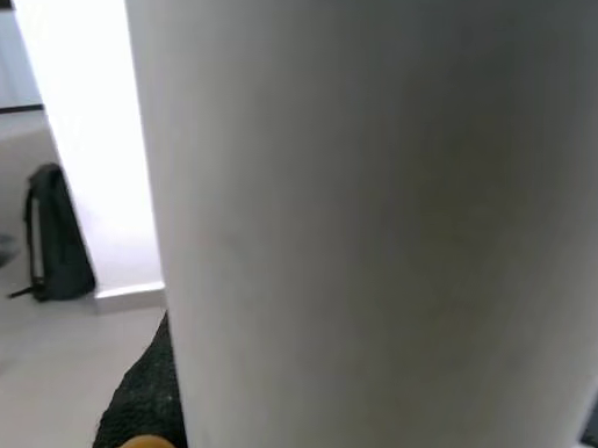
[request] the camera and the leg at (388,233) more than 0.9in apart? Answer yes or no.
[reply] yes
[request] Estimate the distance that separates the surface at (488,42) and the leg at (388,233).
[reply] Roughly 19mm in a straight line.
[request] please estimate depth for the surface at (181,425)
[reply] Depth: 65mm.
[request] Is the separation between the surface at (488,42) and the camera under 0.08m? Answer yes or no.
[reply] yes
